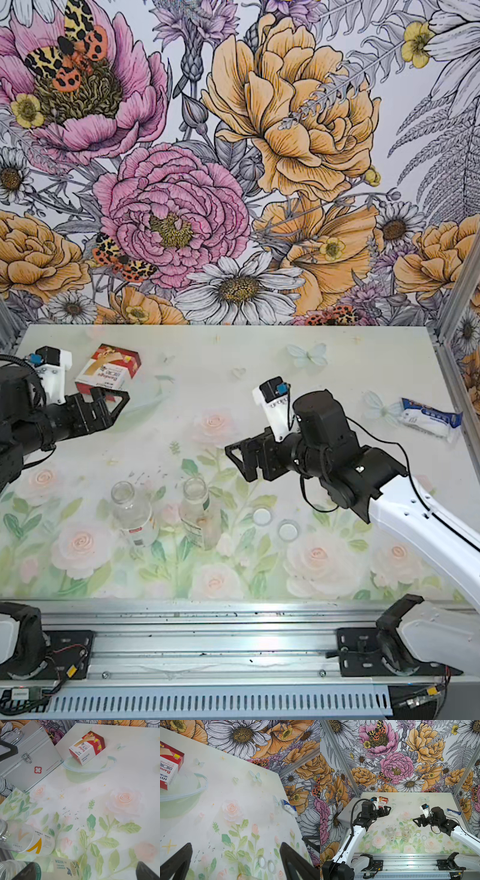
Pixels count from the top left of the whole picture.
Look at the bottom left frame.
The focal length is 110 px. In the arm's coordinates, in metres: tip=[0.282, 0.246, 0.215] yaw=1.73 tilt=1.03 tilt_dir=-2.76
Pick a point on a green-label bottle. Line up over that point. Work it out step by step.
Green-label bottle: pixel (61, 871)
Spot straight below the gripper: (115, 870)
Offset right in the image ≈ -0.089 m
Offset up in the image ≈ -0.002 m
Image right, in the arm's axes = (cos(yaw), sin(yaw)) = (cos(1.73), sin(1.73)) = (-0.159, 0.987)
Image up, in the arm's axes = (-sin(yaw), cos(yaw)) = (-0.987, -0.159)
Move = offset right · image right + offset up · image up = -0.089 · (-0.159, 0.987) + (-0.002) · (-0.987, -0.159) = (0.016, -0.088) m
Goal = tip + move = (0.282, 0.246) + (0.016, -0.088) = (0.298, 0.158) m
Length of the move = √(0.016² + (-0.088)²) = 0.089 m
Lined up before moving (within 0.02 m)? 0.089 ≥ 0.02, so no
